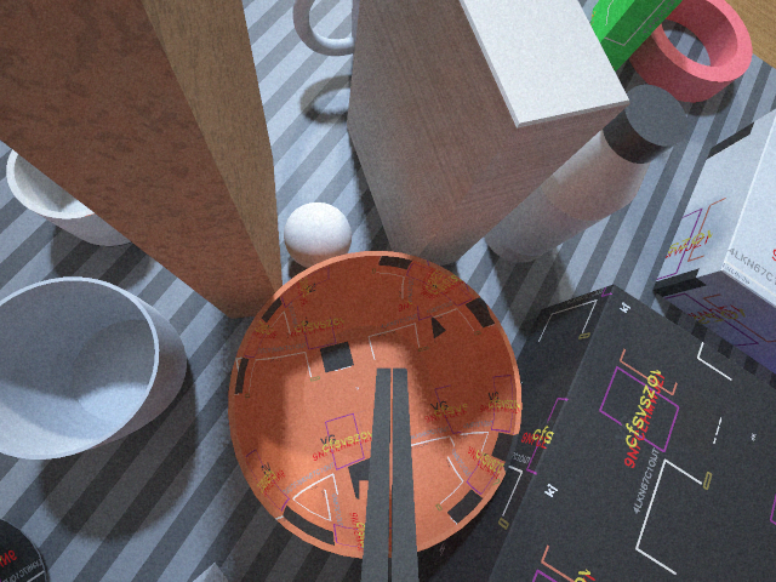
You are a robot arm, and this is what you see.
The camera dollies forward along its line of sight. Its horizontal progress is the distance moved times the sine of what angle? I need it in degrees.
roughly 17 degrees
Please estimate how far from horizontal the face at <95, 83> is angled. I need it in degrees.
roughly 90 degrees
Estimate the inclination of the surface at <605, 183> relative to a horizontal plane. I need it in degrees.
roughly 61 degrees
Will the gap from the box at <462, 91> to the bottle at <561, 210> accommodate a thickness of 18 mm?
yes
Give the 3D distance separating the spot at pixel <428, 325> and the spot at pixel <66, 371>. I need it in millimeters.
roughly 196 mm
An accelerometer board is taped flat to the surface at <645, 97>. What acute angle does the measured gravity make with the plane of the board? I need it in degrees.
roughly 90 degrees
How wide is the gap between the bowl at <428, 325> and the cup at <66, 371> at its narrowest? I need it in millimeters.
roughly 29 mm
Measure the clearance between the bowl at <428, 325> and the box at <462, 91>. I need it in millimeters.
roughly 6 mm
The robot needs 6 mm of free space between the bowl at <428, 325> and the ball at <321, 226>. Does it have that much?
yes
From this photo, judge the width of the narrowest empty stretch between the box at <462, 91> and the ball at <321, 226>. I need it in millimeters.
roughly 26 mm
